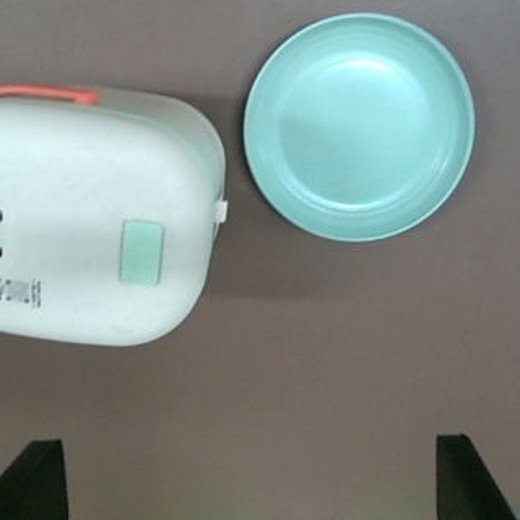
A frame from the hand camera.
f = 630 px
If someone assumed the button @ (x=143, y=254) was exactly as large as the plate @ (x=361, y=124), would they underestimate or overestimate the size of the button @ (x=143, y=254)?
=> Overestimate
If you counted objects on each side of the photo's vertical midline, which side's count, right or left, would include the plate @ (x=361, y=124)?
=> Right
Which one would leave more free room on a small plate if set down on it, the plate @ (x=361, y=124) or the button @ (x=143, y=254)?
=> The button
